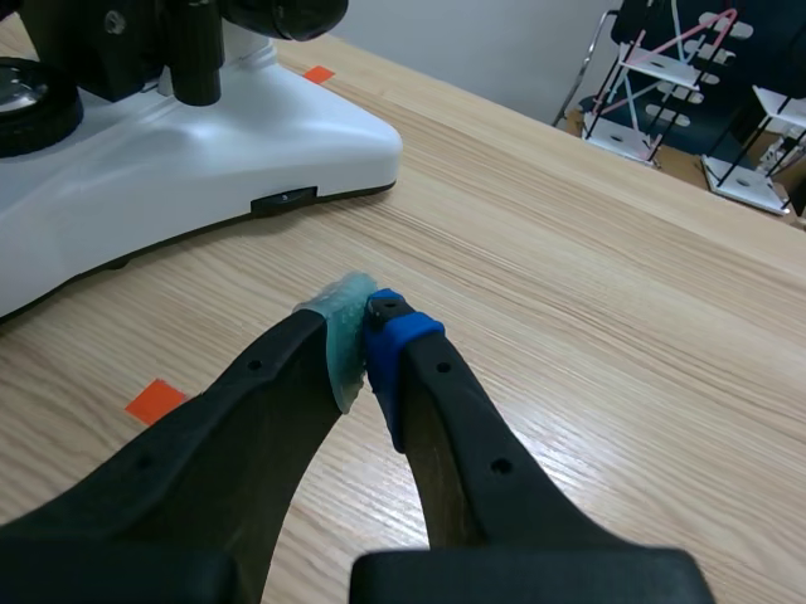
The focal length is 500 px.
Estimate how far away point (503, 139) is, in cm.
43.2
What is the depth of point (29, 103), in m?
0.208
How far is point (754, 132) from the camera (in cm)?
101.2
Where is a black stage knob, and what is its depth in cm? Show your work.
Position in the image: (197, 69)
Edge pixels: (165, 53), (223, 53)
Apparent span = 223 - 165 = 58 px
Physical span ~ 2.5 cm
Depth = focal length * physical span / apparent span = 500 * 2.5 / 58 = 21.6 cm
